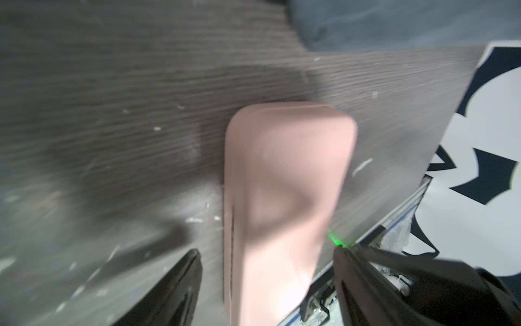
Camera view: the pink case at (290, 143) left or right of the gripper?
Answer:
right
